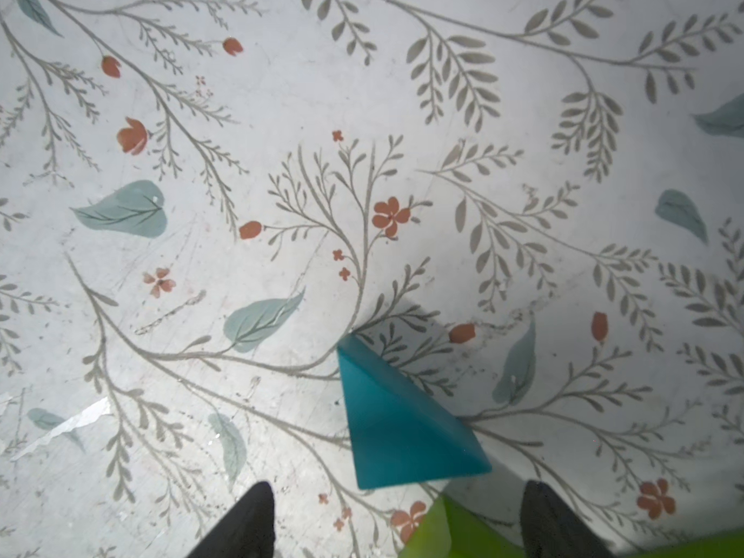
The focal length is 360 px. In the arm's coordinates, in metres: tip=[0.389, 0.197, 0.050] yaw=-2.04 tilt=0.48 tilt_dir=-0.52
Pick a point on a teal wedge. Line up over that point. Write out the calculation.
Teal wedge: pixel (400, 423)
Where the gripper would land: (403, 478)
Offset right in the picture ≈ -0.001 m
Offset up in the picture ≈ 0.016 m
Picture right, in the arm's axes = (cos(yaw), sin(yaw)) = (cos(-2.04), sin(-2.04)) = (-0.452, -0.892)
Picture up, in the arm's axes = (-sin(yaw), cos(yaw)) = (0.892, -0.452)
Move = offset right × picture right + offset up × picture up = -0.001 × (-0.452, -0.892) + 0.016 × (0.892, -0.452) = (0.015, -0.006) m
New position = tip + move = (0.389, 0.197) + (0.015, -0.006) = (0.404, 0.191) m
Distance to move = √(0.015² + (-0.006)²) = 0.016 m
Lined up to begin with (within 0.02 m)? 0.016 < 0.02, so yes
